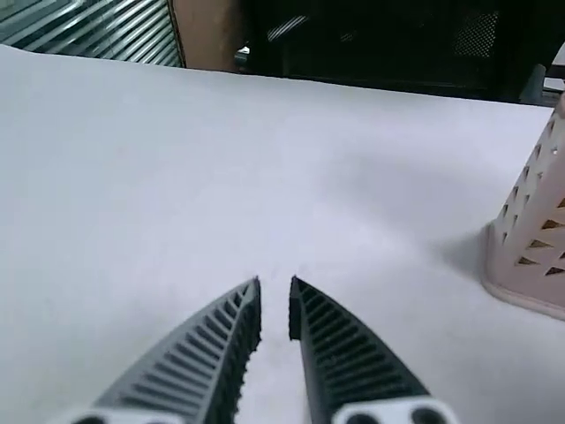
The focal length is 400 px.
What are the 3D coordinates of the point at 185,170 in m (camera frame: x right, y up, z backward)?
(-0.089, 0.040, -0.366)

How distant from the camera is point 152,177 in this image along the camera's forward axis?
35.8cm

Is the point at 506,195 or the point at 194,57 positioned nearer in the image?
the point at 506,195

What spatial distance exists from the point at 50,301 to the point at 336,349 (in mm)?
239

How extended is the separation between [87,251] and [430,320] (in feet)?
0.810

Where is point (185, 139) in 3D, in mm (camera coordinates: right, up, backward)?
(-97, 74, -400)

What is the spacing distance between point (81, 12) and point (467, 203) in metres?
0.895

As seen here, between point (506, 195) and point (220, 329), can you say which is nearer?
point (220, 329)

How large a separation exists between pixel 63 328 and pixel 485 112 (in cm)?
44.4

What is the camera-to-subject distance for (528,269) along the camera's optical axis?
248 millimetres

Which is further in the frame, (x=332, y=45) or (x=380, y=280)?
(x=332, y=45)

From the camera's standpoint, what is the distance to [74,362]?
237mm

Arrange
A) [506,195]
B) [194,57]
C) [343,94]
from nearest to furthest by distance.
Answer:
1. [506,195]
2. [343,94]
3. [194,57]

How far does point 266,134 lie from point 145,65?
22.4 cm

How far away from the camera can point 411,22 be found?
694mm

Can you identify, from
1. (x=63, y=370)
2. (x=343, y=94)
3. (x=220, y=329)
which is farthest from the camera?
(x=343, y=94)

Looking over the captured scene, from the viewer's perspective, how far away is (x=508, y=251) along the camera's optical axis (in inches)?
9.78

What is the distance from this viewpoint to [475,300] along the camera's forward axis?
270 mm

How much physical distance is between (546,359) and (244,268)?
0.198 meters

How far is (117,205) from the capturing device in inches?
13.11

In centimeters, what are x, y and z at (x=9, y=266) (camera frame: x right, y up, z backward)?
(-19.6, -3.8, -28.7)

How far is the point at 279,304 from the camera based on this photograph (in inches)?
10.49

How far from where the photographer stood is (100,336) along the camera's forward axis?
249mm
